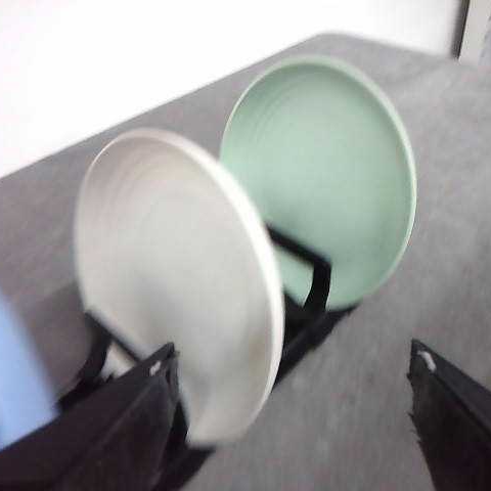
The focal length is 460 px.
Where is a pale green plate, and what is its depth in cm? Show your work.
Pixel: (316, 147)
Edges: (264, 75), (399, 259)
Apparent size = sqrt((399 - 264)^2 + (259 - 75)^2) = 228 px
Physical size: about 19.0 cm
Depth = focal length * physical size / apparent size = 460 * 19.0 / 228 = 38.3 cm
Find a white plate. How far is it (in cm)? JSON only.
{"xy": [177, 263], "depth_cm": 33.2}
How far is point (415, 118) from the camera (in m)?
0.70
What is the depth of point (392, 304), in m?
0.43
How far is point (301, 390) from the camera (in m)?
0.37
